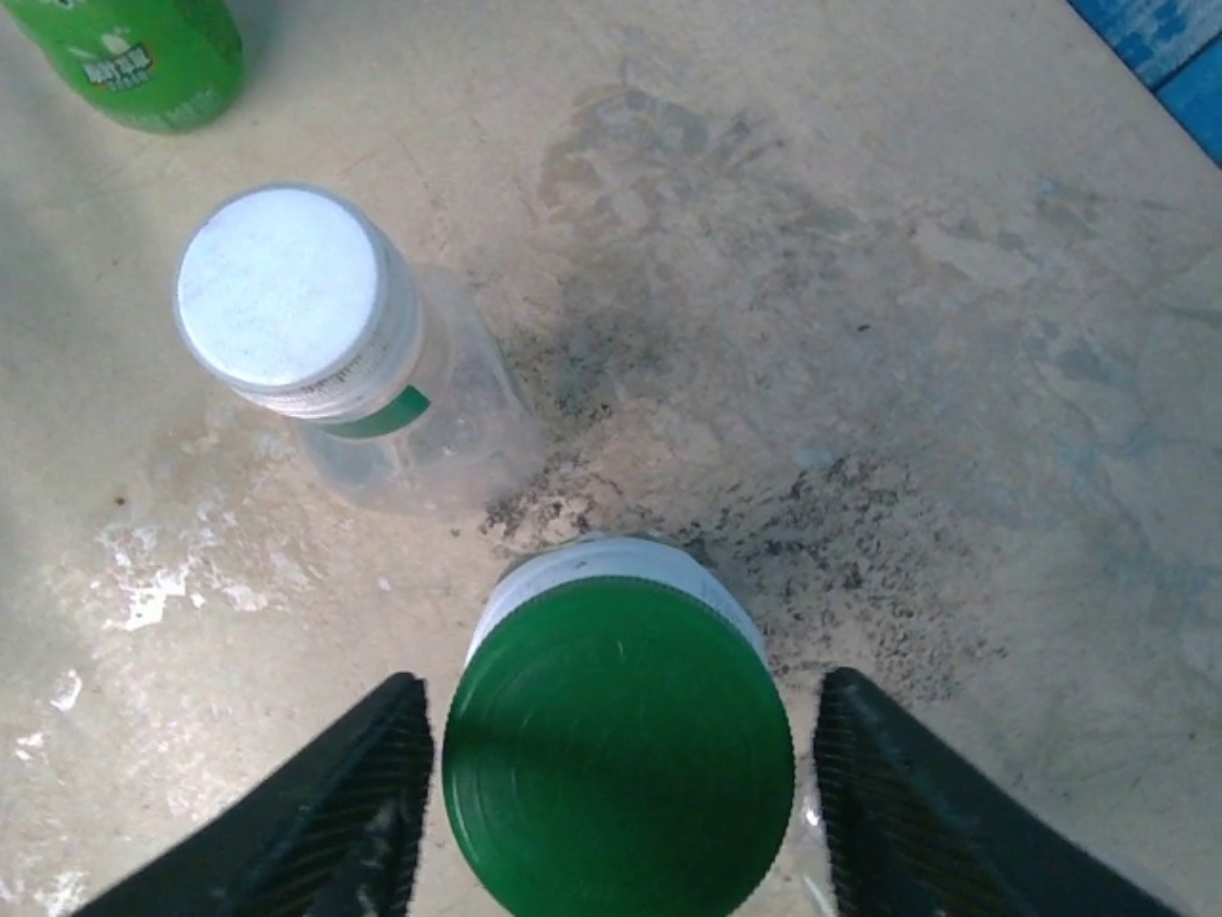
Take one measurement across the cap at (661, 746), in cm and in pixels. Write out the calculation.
True span ≈ 4.1 cm
Edge pixels: (443, 746), (791, 746)
Apparent span = 791 − 443 = 348 px
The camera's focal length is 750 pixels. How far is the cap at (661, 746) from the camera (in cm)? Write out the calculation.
Distance from the camera = focal length × true span ÷ apparent span = 750 × 4.1 ÷ 348 = 8.8 cm
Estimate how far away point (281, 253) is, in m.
0.132
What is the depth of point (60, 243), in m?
0.303
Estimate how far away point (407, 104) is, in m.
0.311
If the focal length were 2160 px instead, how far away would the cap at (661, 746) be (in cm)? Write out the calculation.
Distance from the camera = focal length × true span ÷ apparent span = 2160 × 4.1 ÷ 348 = 25.4 cm
